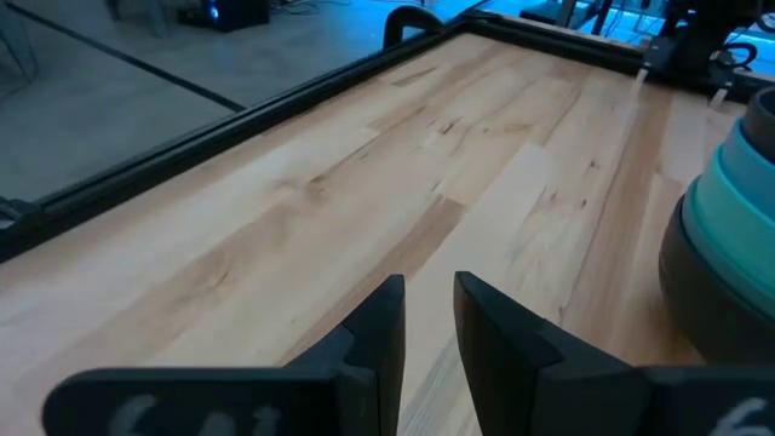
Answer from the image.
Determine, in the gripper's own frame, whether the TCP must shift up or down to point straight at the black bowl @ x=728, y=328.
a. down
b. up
a
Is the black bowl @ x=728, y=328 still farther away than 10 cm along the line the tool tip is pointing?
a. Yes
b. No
b
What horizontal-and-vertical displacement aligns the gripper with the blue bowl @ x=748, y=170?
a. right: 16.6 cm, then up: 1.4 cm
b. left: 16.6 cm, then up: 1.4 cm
a
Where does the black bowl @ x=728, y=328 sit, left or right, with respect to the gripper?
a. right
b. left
a
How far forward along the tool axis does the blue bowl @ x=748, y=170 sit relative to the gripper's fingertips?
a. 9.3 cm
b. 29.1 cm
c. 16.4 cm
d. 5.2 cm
a
